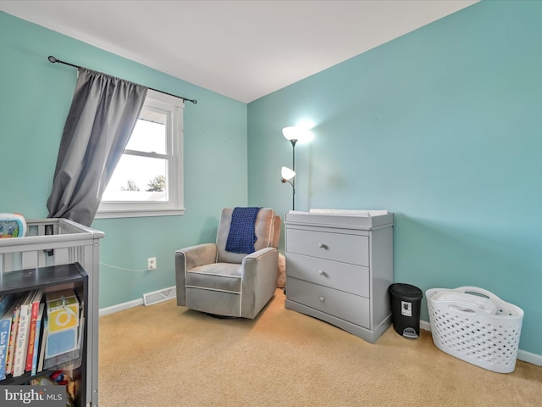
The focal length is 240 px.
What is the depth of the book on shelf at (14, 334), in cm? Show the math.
Endpoints: (21, 295), (8, 373)
Real span: about 28.7 cm
Span in pixels = sqrt((21 - 8)^2 + (373 - 295)^2) = 79 px
Depth = focal length * real span / span in pixels = 240 * 28.7 / 79 = 87.2 cm
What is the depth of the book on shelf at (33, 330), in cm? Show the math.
Endpoints: (38, 290), (27, 371)
Real span: about 31.1 cm
Span in pixels = sqrt((38 - 27)^2 + (371 - 290)^2) = 82 px
Depth = focal length * real span / span in pixels = 240 * 31.1 / 82 = 91.0 cm
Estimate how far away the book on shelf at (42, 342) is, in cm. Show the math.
Endpoints: (45, 318), (39, 372)
Real span: about 21.1 cm
Span in pixels = sqrt((45 - 39)^2 + (372 - 318)^2) = 54 px
Depth = focal length * real span / span in pixels = 240 * 21.1 / 54 = 93.8 cm
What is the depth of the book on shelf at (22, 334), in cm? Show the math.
Endpoints: (27, 295), (17, 376)
Real span: about 30.1 cm
Span in pixels = sqrt((27 - 17)^2 + (376 - 295)^2) = 82 px
Depth = focal length * real span / span in pixels = 240 * 30.1 / 82 = 88.1 cm
